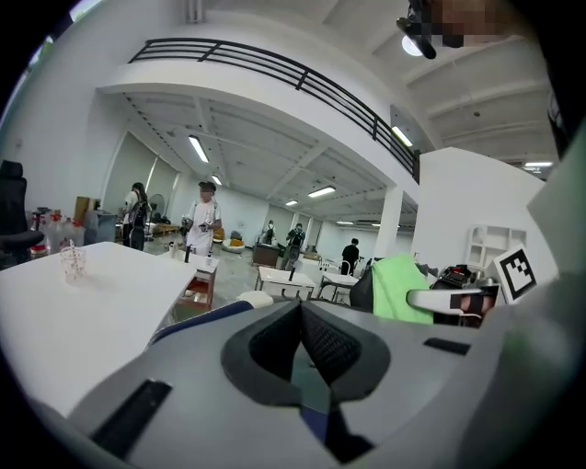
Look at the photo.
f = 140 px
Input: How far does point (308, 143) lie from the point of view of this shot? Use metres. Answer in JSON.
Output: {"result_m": 2.15}
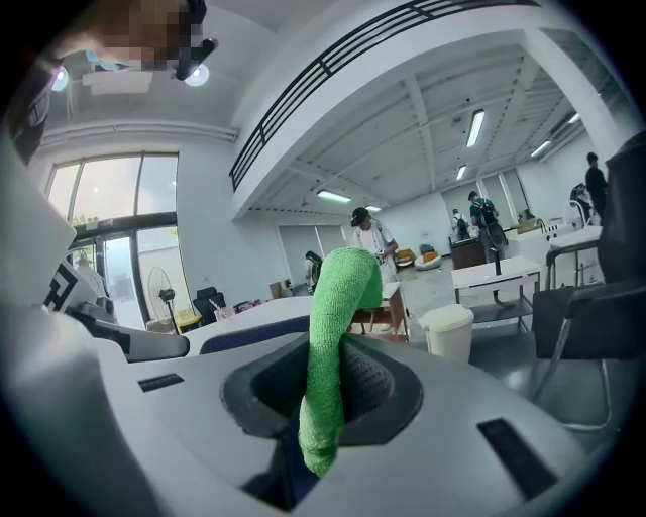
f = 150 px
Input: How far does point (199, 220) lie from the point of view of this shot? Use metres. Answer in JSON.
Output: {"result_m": 2.59}
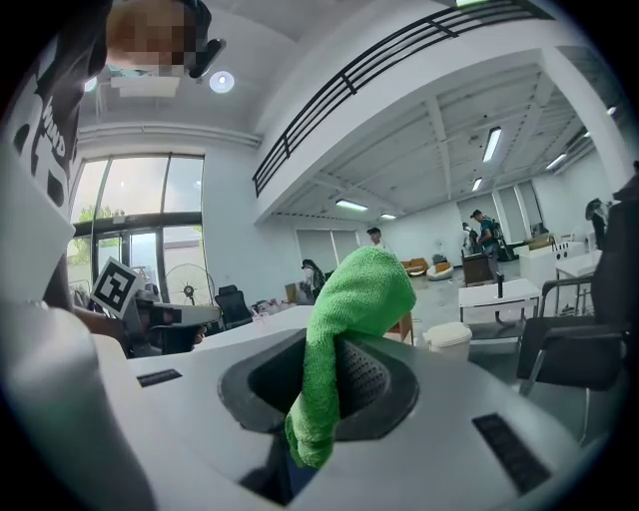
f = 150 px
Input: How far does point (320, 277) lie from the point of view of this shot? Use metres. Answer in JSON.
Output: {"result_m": 3.22}
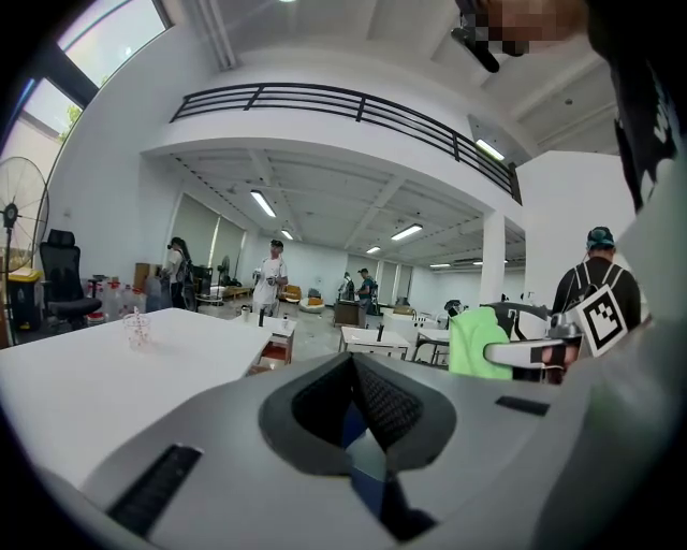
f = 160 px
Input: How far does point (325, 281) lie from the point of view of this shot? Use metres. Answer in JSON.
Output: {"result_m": 5.30}
